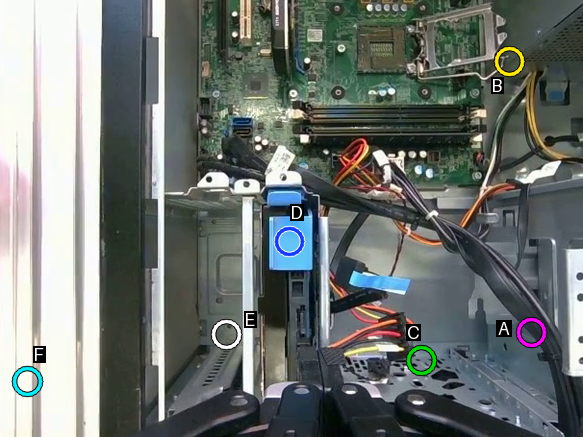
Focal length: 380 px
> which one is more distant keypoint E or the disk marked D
Keypoint E, I'd say.
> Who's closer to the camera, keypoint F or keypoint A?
The closer one is keypoint A.
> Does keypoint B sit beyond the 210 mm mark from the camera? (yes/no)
Yes.
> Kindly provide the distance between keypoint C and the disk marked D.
Looks like 209 mm.
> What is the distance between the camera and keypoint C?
Close to 323 mm.
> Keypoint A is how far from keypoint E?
I get 231 mm.
